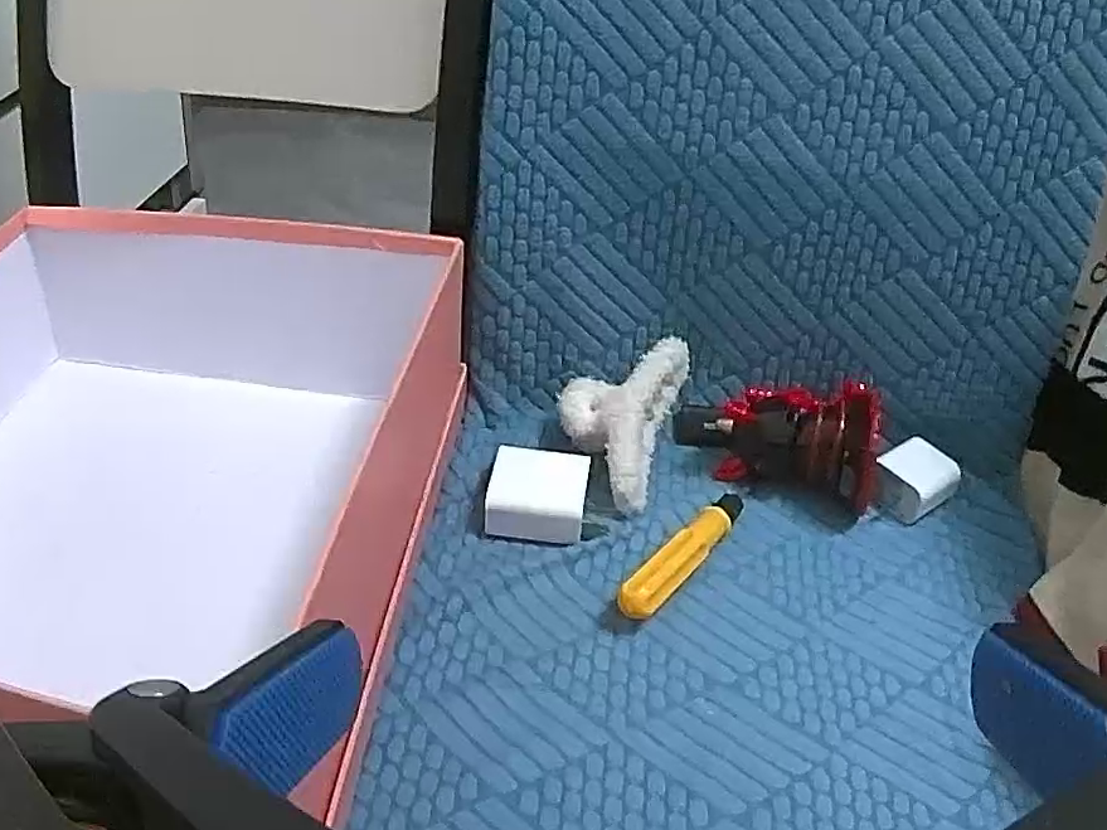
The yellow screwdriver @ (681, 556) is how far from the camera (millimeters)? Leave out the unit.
491

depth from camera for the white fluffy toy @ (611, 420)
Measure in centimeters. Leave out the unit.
54.9

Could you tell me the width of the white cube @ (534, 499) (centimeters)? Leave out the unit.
5.3

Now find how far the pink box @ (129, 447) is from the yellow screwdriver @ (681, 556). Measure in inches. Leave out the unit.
13.7

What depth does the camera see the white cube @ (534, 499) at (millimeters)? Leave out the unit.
503

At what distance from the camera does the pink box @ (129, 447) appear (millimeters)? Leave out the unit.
518

